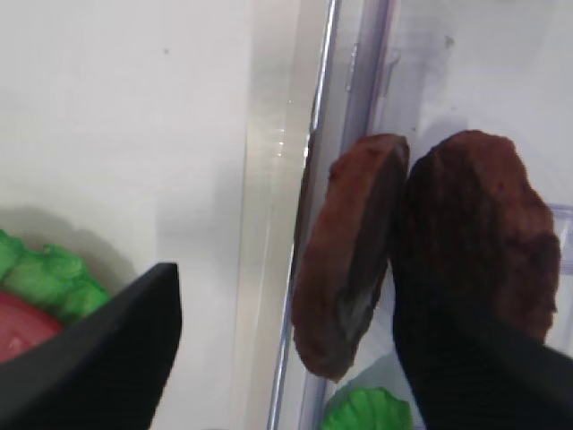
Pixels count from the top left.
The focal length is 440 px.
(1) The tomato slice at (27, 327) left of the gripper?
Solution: yes
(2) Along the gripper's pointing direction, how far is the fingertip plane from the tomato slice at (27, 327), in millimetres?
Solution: ~36 mm
